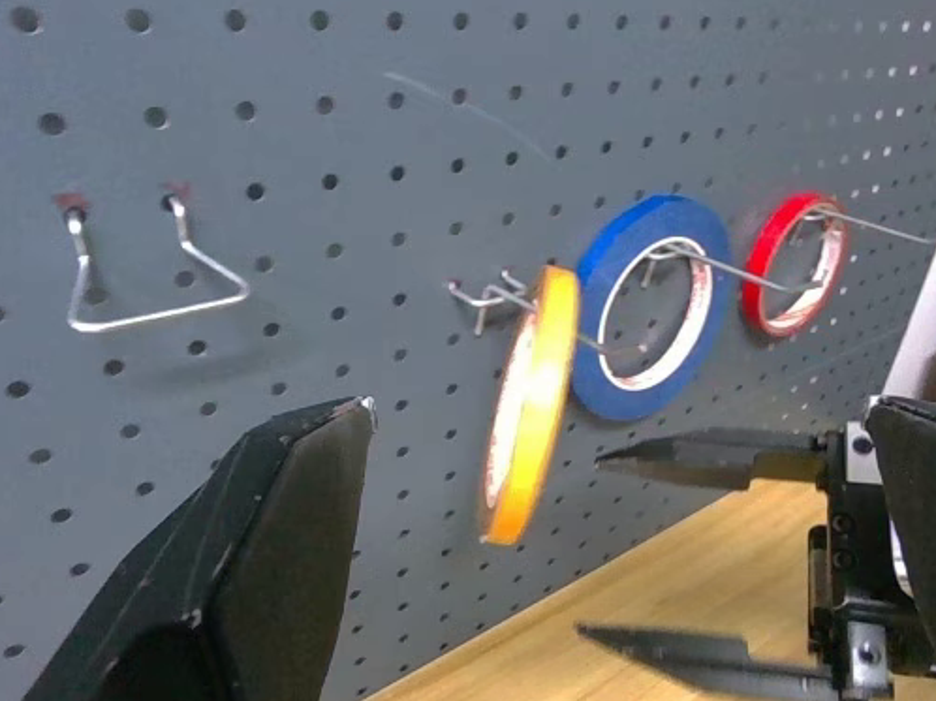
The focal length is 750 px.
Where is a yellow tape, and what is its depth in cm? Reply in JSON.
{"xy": [530, 403], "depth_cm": 23.2}
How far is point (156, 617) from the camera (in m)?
0.06
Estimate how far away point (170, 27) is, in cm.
19.6
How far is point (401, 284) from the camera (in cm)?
27.8
